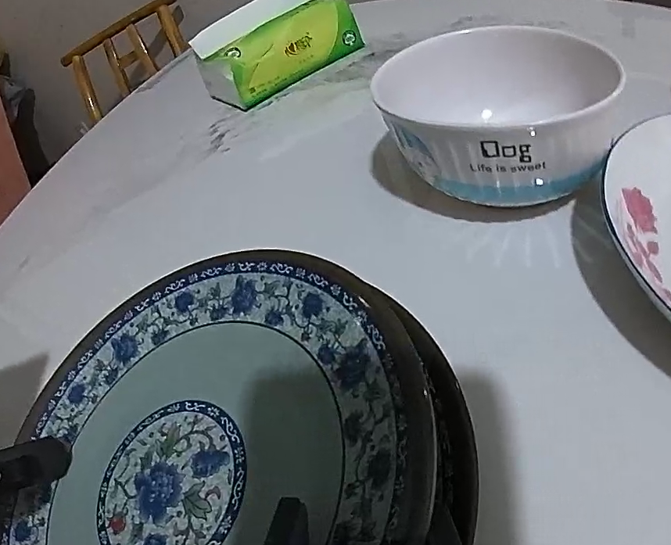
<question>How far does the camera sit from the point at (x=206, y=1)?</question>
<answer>roughly 125.0cm</answer>
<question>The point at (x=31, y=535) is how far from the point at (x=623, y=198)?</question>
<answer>roughly 28.6cm</answer>
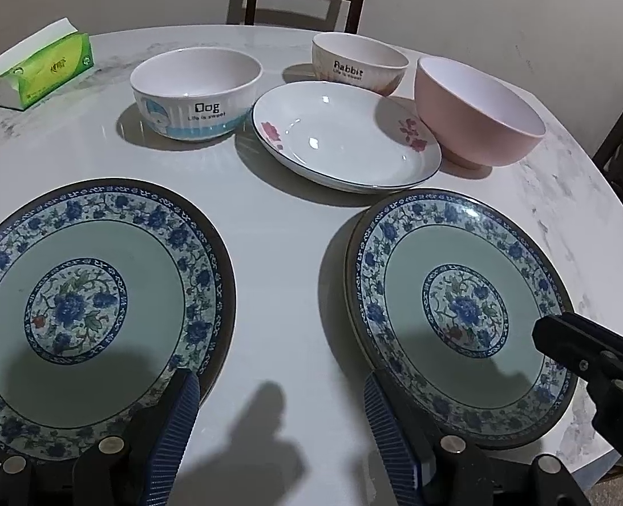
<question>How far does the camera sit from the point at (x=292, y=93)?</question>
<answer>roughly 32.4cm</answer>
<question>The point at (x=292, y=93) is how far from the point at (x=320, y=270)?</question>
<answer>roughly 19.7cm</answer>
